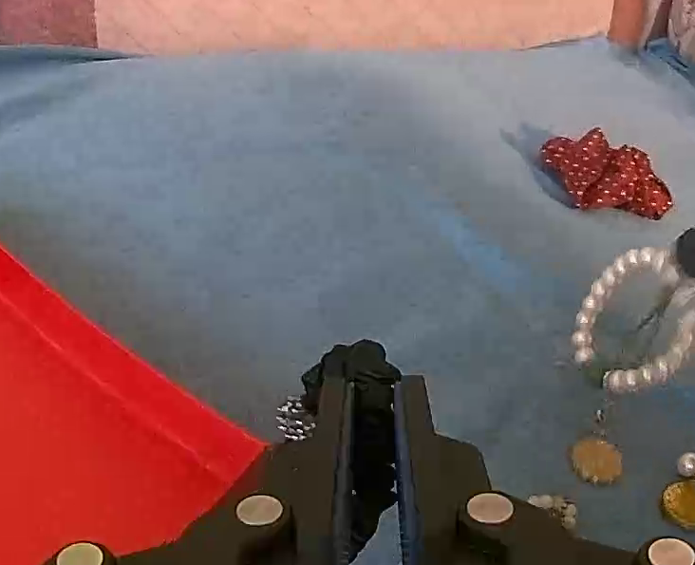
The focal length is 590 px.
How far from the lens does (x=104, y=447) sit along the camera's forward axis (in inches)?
7.83

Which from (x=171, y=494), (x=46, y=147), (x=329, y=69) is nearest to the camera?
(x=171, y=494)

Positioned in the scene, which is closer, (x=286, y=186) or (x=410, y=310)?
(x=410, y=310)

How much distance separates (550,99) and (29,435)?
508 millimetres

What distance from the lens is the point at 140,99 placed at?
0.398 metres

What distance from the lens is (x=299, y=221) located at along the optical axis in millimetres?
319

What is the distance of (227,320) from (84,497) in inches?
4.11

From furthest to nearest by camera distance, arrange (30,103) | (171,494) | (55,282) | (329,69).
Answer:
(329,69) → (30,103) → (55,282) → (171,494)

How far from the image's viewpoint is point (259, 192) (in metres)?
0.333

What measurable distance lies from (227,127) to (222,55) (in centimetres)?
14.4

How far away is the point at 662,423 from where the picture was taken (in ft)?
0.814

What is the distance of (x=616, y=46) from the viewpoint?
0.674m

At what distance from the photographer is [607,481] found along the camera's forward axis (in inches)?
8.71

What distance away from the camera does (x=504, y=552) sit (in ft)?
0.233

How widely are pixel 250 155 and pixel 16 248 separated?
15.8cm

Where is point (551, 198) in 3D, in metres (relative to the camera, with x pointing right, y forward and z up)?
(0.139, 0.378, 0.056)

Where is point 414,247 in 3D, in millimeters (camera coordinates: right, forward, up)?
(37, 317, 19)

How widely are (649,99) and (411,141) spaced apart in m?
0.345

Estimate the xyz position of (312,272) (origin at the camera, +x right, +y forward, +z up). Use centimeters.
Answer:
(-1.7, 29.1, 0.5)

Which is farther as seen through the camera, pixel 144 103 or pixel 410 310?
pixel 144 103

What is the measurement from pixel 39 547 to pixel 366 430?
0.133 metres

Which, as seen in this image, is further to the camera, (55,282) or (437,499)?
(55,282)

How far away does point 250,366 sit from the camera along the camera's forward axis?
24.2cm
